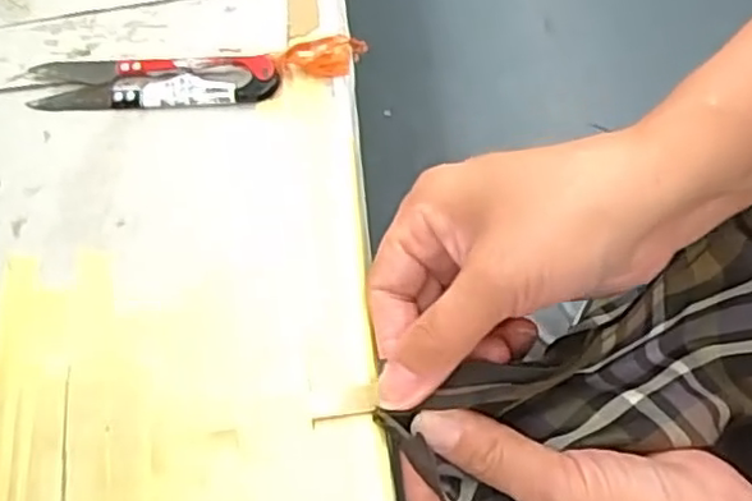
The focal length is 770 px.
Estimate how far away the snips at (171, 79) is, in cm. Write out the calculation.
Endpoints: (34, 85), (282, 77)
Real span: about 10.3 cm
Apparent span = sqrt((282 - 34)^2 + (85 - 77)^2) = 248 px
Depth = focal length * real span / apparent span = 770 * 10.3 / 248 = 32.0 cm
